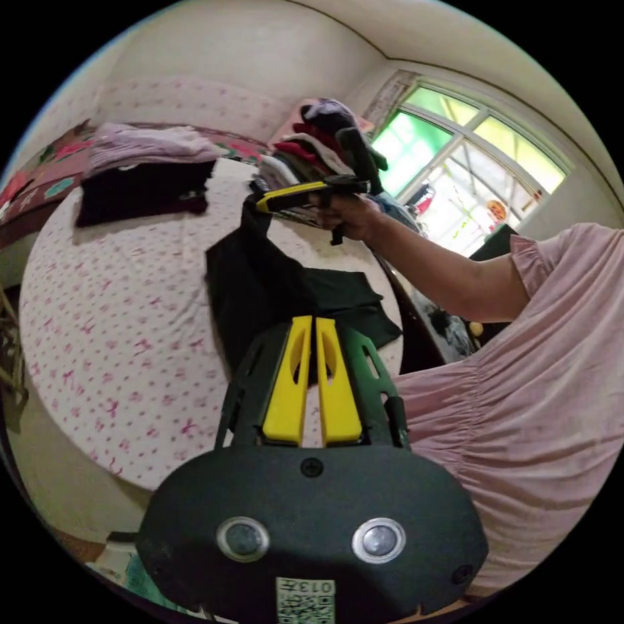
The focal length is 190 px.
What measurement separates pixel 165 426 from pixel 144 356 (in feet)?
0.366

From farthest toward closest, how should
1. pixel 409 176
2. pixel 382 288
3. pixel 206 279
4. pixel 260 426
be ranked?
pixel 409 176
pixel 382 288
pixel 206 279
pixel 260 426

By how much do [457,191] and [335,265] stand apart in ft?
14.724

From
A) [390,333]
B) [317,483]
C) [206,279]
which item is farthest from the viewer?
[390,333]

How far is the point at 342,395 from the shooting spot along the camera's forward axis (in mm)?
73

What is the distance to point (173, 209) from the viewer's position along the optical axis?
1.306 ft

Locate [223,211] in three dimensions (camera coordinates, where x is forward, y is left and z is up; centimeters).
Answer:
(52.7, 28.3, 32.7)

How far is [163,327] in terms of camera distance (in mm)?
262

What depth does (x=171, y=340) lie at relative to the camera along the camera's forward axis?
10.21 inches

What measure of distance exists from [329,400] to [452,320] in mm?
1070

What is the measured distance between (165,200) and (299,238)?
1.500ft

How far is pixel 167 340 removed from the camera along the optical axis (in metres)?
0.255

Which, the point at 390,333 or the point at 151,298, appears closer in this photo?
the point at 151,298

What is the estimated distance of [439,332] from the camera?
2.722ft

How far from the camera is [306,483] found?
3.9 centimetres

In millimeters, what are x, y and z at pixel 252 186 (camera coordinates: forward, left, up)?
(683, 252, 535)

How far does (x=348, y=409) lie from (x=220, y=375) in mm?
274

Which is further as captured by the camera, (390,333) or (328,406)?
(390,333)

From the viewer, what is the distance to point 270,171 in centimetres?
63.7

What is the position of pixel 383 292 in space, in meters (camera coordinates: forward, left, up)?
(0.785, -0.311, 0.085)

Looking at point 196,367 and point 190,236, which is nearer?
point 196,367

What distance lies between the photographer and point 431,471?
3.9 cm

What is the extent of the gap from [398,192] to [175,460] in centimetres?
224.8
